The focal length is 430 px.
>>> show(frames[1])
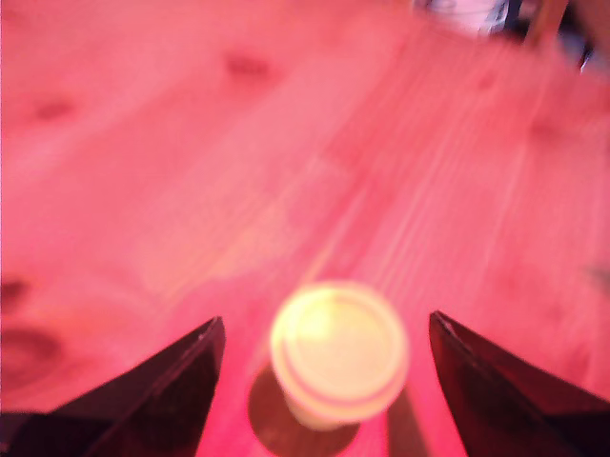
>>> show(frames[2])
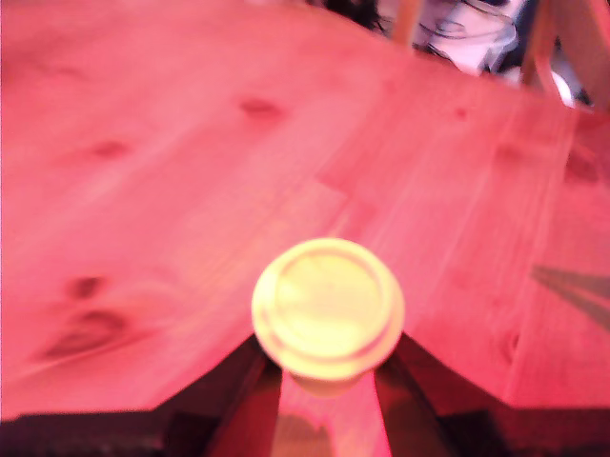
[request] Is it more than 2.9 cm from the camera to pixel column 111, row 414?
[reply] yep
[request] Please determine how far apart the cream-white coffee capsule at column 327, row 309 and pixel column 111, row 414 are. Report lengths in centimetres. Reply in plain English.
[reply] As the crow flies, the cream-white coffee capsule at column 327, row 309 to pixel column 111, row 414 is 4.9 cm.
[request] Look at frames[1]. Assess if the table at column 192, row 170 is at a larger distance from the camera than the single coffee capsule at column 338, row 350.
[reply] yep
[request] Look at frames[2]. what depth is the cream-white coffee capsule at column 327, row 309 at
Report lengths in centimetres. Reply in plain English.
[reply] The scene depth at the cream-white coffee capsule at column 327, row 309 is 9.3 cm.
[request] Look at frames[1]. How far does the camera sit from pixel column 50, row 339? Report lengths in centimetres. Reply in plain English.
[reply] The distance from the camera to pixel column 50, row 339 is 13.9 cm.
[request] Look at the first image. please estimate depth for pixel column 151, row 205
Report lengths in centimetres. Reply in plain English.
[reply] Seen from the camera, pixel column 151, row 205 lies at a depth of 18.0 cm.
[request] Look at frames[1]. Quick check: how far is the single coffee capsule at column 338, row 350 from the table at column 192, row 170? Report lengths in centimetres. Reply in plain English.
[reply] A straight line from the single coffee capsule at column 338, row 350 to the table at column 192, row 170 would be 12.0 cm long.
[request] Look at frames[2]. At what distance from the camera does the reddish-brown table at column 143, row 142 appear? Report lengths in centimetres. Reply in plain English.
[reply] The range from the camera to the reddish-brown table at column 143, row 142 is 27.5 cm.
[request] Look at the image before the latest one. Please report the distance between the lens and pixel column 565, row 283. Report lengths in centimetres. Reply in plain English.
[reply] Pixel column 565, row 283 lies at roughly 18.2 cm from the camera.
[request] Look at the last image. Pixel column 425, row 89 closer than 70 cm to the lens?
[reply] yep
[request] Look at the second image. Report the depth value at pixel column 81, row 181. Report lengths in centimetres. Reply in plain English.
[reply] Pixel column 81, row 181 sits 24.9 cm from the camera.
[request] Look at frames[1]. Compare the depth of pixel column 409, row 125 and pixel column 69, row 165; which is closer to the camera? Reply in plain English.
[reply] Of pixel column 409, row 125 and pixel column 69, row 165, the camera is closer to pixel column 69, row 165.
